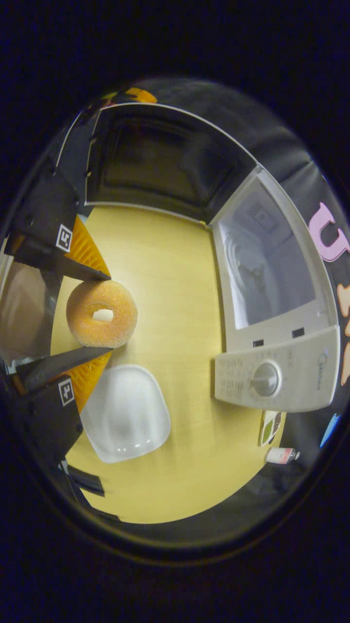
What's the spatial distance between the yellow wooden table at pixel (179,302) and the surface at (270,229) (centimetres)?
~39.2cm.
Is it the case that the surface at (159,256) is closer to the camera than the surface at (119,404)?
No.
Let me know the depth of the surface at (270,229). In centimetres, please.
~32.0cm.
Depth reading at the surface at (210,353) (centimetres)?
~26.8cm.
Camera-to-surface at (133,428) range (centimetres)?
~17.7cm.
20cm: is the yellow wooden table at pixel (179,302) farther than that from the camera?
Yes.
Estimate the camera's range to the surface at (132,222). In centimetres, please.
~28.1cm.
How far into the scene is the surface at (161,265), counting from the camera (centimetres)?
~27.8cm.
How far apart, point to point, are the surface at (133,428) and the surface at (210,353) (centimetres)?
~19.7cm.
